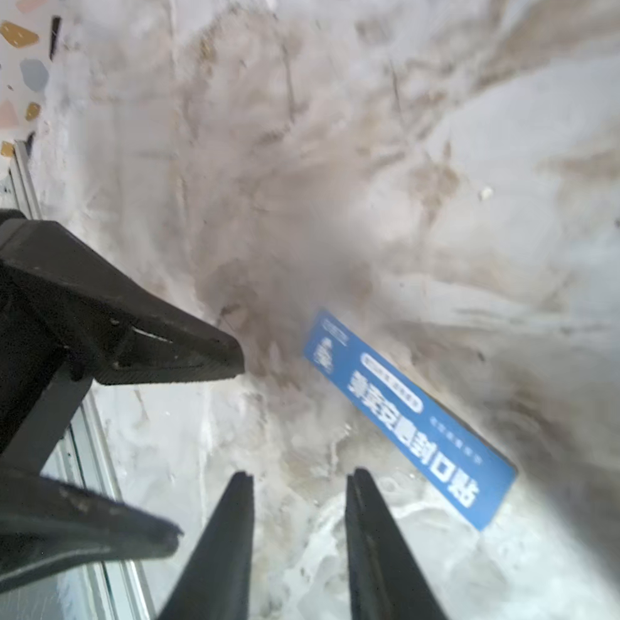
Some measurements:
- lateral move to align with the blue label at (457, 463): Right: 0.044 m.
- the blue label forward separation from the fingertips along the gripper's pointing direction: 0.019 m.
